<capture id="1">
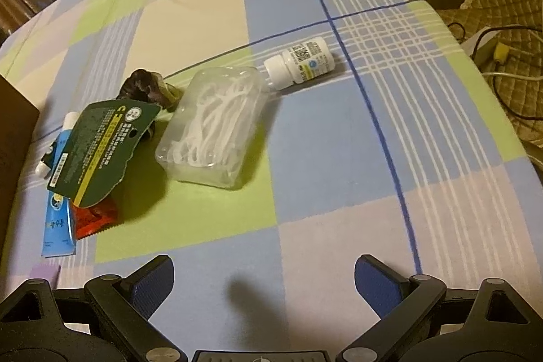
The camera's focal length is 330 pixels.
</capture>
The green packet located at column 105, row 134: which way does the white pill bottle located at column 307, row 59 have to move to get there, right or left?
left
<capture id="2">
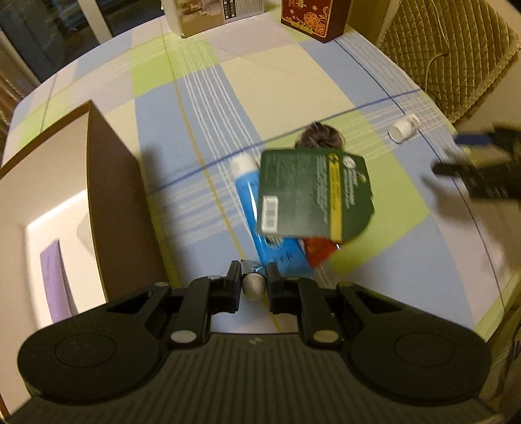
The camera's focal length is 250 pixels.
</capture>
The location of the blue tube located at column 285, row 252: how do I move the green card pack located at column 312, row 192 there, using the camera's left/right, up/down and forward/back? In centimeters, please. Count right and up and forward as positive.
[-2.3, -5.2, 0.3]
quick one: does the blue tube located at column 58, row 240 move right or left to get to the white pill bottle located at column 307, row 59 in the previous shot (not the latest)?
right
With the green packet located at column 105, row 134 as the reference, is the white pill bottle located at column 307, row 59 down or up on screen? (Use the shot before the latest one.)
up
